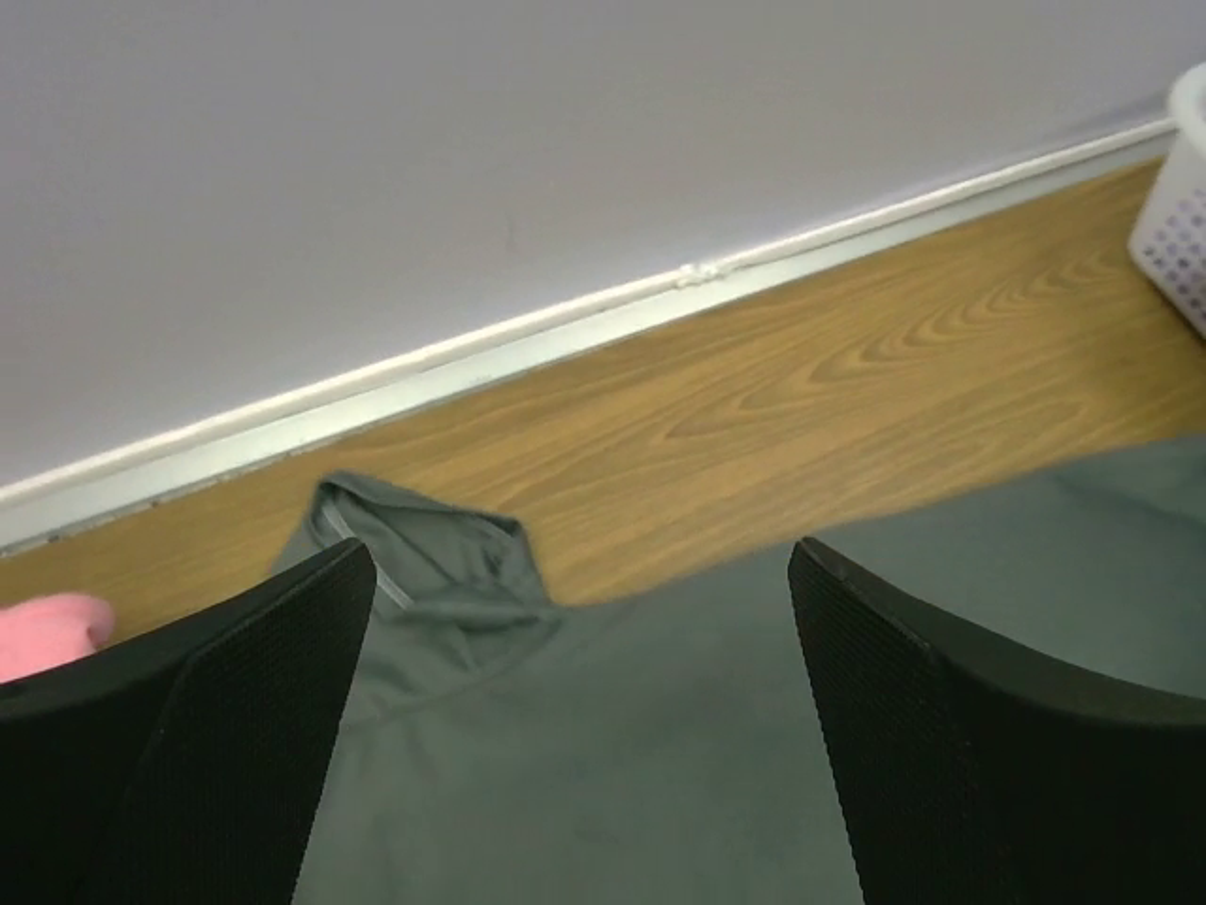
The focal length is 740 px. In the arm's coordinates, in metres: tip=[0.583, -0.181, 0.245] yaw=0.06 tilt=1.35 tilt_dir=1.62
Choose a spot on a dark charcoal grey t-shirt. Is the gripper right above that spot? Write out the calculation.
Dark charcoal grey t-shirt: at (622, 753)
Where the gripper would land: (578, 713)
Gap right in the picture ≈ 0.021 m
Gap up in the picture ≈ -0.017 m
Picture right, in the arm's axes = (cos(yaw), sin(yaw)) = (cos(0.06), sin(0.06)) = (0.998, 0.060)
Picture up, in the arm's axes = (-sin(yaw), cos(yaw)) = (-0.060, 0.998)
Move = gap right * picture right + gap up * picture up = 0.021 * (0.998, 0.060) + (-0.017) * (-0.060, 0.998) = (0.022, -0.016) m
New position = tip + move = (0.583, -0.181) + (0.022, -0.016) = (0.605, -0.197) m
Distance to move = sqrt(0.022^2 + (-0.016)^2) = 0.027 m
Lined up (within 0.02 m)? 0.027 >= 0.02, so no
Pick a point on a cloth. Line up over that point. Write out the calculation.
Cloth: at (57, 630)
Where the gripper would land: (578, 713)
Gap right in the picture ≈ -0.193 m
Gap up in the picture ≈ 0.017 m
Picture right, in the arm's axes = (cos(yaw), sin(yaw)) = (cos(0.06), sin(0.06)) = (0.998, 0.060)
Picture up, in the arm's axes = (-sin(yaw), cos(yaw)) = (-0.060, 0.998)
Move = gap right * picture right + gap up * picture up = -0.193 * (0.998, 0.060) + 0.017 * (-0.060, 0.998) = (-0.194, 0.005) m
New position = tip + move = (0.583, -0.181) + (-0.194, 0.005) = (0.389, -0.176) m
Distance to move = sqrt((-0.194)^2 + 0.005^2) = 0.194 m
Lined up already (within 0.02 m)? 0.194 >= 0.02, so no
